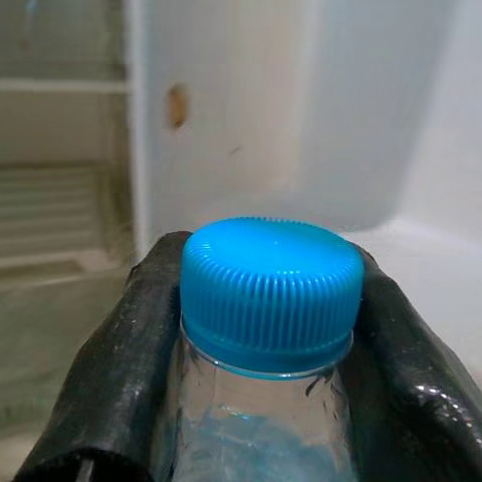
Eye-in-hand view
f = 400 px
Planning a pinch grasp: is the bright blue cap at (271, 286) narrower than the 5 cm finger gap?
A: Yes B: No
A
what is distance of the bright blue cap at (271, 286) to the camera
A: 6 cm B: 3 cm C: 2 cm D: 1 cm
A
